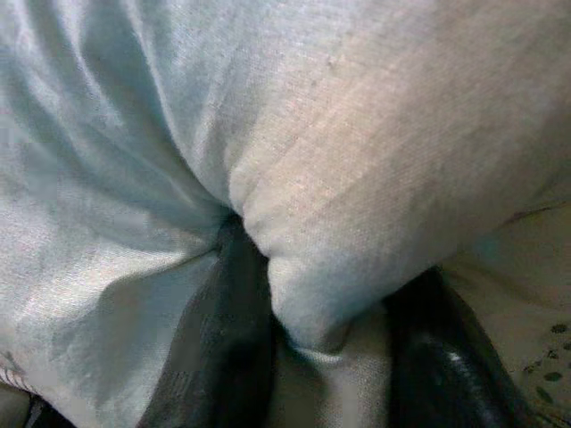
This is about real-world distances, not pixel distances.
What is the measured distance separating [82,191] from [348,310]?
2.58 inches

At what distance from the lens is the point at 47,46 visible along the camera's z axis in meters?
0.065

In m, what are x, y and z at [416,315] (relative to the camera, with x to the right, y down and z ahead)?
(0.022, 0.018, 0.062)

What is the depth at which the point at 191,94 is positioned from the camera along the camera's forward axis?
0.201 ft

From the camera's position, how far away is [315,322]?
62 millimetres

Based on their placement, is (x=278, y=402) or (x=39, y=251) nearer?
(x=278, y=402)

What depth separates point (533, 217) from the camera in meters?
0.081

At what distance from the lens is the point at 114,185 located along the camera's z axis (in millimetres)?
81

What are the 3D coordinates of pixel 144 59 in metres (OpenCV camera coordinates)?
(-0.024, -0.026, 0.062)

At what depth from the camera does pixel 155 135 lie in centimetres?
7.1

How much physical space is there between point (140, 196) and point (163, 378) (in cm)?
3.9

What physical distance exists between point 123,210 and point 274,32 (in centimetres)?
5.4

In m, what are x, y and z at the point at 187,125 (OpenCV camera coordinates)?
(-0.018, -0.015, 0.065)

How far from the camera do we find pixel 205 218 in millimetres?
83

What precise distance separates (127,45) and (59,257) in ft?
0.195

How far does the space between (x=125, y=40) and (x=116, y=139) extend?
0.062 feet

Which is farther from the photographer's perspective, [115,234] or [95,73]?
[115,234]

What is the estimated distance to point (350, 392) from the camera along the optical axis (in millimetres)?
64

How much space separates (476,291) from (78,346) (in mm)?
102

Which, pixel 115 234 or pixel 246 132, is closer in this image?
pixel 246 132

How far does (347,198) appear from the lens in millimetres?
52
